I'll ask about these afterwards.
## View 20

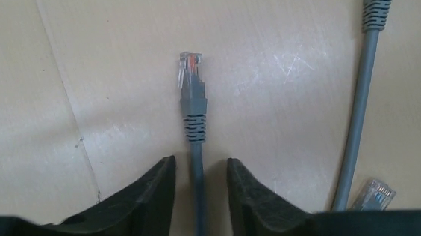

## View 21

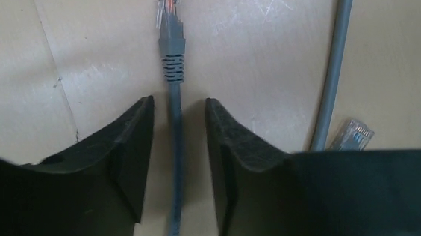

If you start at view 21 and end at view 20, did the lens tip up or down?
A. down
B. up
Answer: B
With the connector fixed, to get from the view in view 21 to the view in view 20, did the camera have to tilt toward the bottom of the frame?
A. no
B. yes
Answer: A
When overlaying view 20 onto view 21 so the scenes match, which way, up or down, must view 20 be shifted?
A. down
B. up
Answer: B
